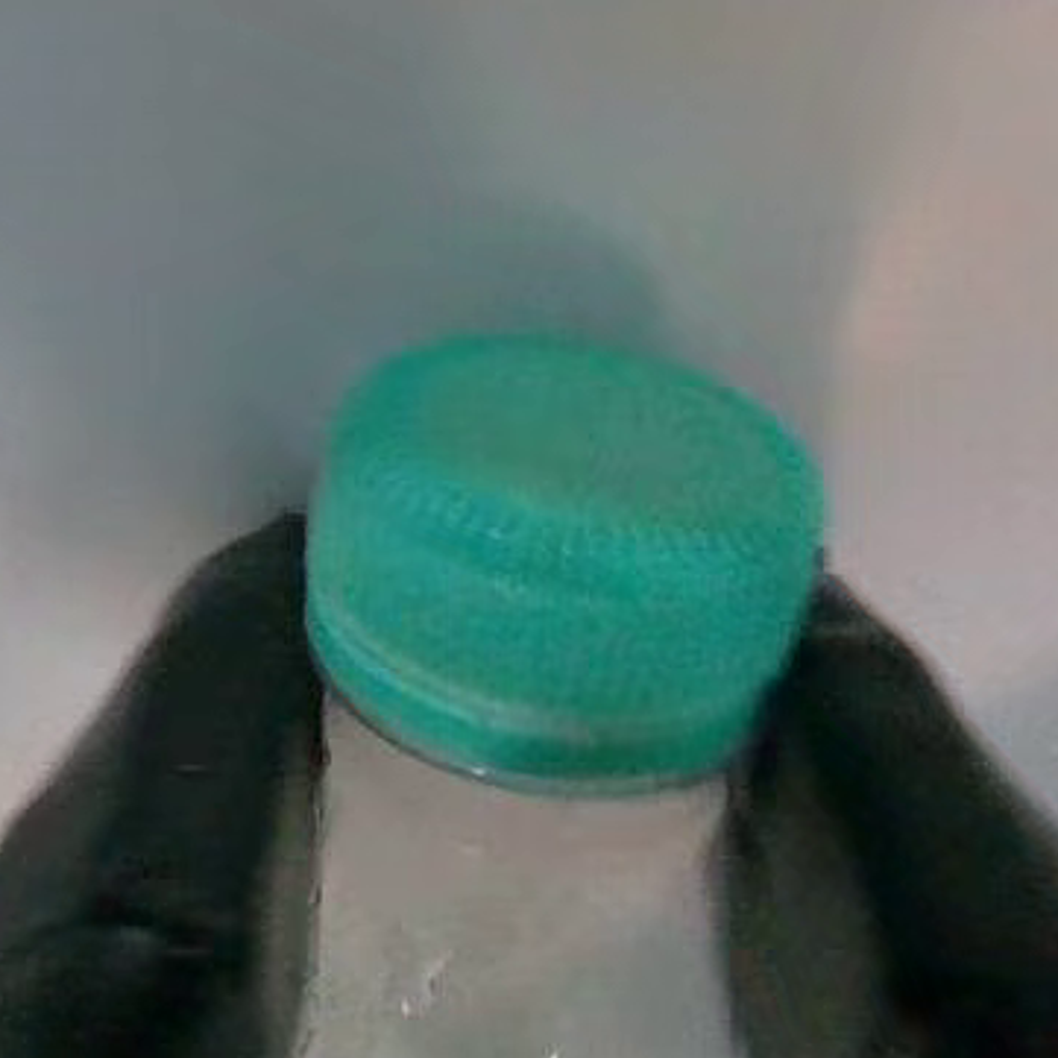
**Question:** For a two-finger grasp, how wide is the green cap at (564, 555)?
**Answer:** Around 32 mm.

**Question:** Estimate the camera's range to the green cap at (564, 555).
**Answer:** Around 69 mm.

